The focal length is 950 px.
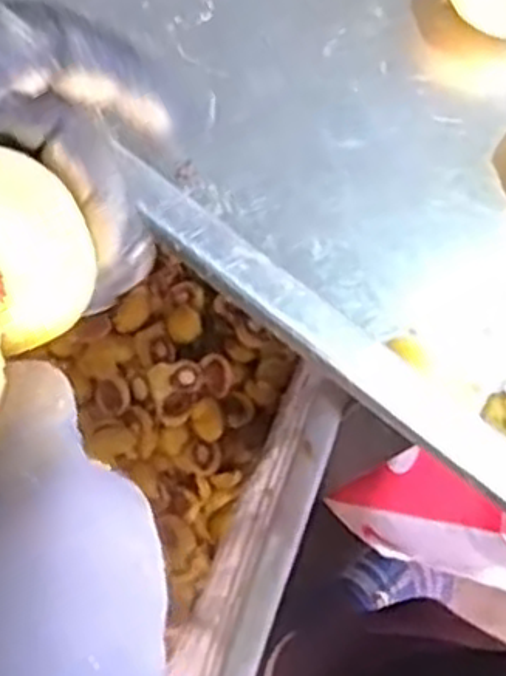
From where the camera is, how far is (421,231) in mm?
483

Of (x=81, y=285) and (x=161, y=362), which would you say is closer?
(x=81, y=285)

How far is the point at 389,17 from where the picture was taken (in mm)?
513

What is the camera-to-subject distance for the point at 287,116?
49.0cm

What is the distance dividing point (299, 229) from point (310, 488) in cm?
16.6

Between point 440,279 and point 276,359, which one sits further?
point 276,359

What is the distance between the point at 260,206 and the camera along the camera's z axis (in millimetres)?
472

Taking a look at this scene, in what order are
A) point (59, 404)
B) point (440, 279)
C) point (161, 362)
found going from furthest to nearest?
point (161, 362)
point (440, 279)
point (59, 404)

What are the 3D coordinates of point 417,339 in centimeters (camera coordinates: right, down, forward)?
(7.6, -0.1, 46.5)

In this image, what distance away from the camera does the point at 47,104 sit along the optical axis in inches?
9.78

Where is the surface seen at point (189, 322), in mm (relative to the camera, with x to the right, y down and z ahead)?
(-52, -14, 773)

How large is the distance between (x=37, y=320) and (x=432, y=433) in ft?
0.64

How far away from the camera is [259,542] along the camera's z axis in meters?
0.56

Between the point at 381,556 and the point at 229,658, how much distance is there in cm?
27.1

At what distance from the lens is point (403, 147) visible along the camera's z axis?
491mm

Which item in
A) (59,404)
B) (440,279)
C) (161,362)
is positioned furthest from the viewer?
(161,362)

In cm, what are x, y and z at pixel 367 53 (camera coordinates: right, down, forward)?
(6.1, -15.2, 50.4)

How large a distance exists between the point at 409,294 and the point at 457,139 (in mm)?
89

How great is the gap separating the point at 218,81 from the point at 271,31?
4.0cm

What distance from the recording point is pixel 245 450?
782mm

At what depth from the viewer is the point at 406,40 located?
51.0 centimetres

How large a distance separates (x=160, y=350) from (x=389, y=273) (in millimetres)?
338
